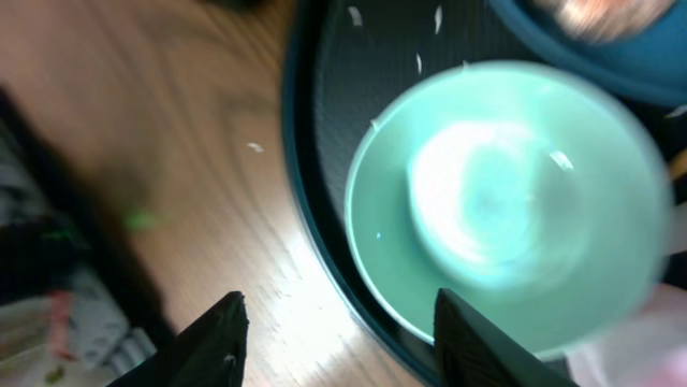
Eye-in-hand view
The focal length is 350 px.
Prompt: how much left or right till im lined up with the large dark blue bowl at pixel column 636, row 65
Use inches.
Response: right: 5

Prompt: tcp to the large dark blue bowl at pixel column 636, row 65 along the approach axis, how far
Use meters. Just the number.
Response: 0.10

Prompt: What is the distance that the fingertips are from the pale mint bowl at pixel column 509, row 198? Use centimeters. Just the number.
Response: 13

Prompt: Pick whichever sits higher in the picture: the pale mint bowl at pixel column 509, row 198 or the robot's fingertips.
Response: the pale mint bowl at pixel column 509, row 198

